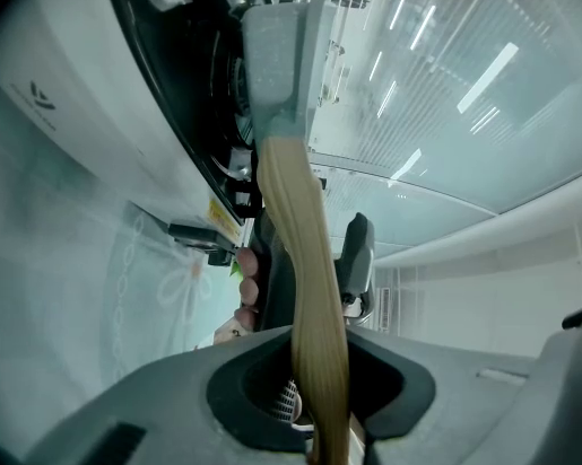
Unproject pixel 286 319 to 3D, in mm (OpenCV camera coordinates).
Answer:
(-5, 69, 126)

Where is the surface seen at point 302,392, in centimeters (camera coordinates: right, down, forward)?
(0.3, 7.8, 6.4)

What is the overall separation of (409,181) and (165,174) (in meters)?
0.92

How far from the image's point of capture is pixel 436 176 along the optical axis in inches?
24.40

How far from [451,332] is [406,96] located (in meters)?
3.05

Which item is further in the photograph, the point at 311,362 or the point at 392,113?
the point at 392,113

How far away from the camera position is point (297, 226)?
81mm

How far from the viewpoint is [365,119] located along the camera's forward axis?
19.10 inches

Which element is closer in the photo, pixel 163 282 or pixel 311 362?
pixel 311 362

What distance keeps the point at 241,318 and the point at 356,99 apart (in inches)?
24.20

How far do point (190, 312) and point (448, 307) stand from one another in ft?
10.36

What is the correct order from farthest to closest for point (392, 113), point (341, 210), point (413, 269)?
point (413, 269) → point (341, 210) → point (392, 113)

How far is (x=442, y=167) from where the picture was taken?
1.834ft

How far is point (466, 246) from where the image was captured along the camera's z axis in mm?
1330

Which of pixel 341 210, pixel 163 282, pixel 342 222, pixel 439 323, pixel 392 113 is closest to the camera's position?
pixel 163 282

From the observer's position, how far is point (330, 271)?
74 millimetres

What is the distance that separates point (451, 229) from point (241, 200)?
1673mm

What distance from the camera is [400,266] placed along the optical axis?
9.723 ft

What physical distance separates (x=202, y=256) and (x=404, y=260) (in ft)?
9.53

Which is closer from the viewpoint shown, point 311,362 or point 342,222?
point 311,362

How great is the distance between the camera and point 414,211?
959 mm

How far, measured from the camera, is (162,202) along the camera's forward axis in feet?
0.34

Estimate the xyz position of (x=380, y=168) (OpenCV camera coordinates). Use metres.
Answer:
(0.395, -0.297, 0.685)
